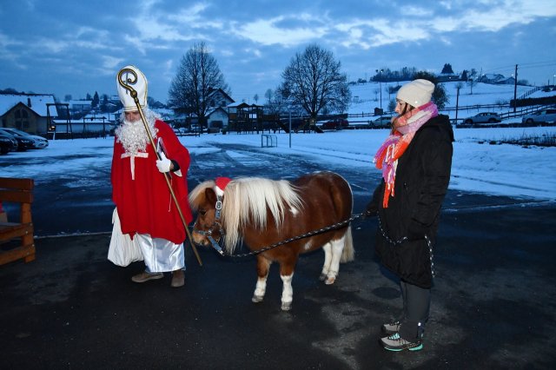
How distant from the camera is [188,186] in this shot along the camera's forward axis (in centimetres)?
1137

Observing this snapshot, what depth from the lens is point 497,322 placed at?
3725mm

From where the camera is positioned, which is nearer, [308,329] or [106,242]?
[308,329]

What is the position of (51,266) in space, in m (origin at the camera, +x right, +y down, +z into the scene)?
(-3.11, 1.12, 5.26)

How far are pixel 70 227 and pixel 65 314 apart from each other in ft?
12.6

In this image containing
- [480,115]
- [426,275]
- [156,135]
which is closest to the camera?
[426,275]

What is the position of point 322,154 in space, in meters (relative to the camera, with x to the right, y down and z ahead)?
(2.52, -1.73, 21.48)

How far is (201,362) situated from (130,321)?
1.09 metres

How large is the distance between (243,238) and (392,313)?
67.9 inches

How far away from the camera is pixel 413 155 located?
2885mm

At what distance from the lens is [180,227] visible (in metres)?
4.60

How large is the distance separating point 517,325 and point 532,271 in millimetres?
1653

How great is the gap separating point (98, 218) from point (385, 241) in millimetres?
6616

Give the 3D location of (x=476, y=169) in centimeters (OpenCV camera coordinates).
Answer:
(749, -57, 1441)

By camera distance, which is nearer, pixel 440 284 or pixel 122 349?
pixel 122 349

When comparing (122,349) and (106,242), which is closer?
(122,349)

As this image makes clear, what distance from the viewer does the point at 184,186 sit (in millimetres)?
4828

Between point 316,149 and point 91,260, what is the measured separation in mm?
20276

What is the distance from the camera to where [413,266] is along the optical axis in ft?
9.82

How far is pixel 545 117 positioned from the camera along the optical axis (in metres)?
36.6

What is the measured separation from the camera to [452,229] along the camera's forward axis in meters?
6.85

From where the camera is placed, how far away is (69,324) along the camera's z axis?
3758 millimetres

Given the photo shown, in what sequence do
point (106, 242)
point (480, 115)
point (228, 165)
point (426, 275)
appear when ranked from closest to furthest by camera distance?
point (426, 275), point (106, 242), point (228, 165), point (480, 115)
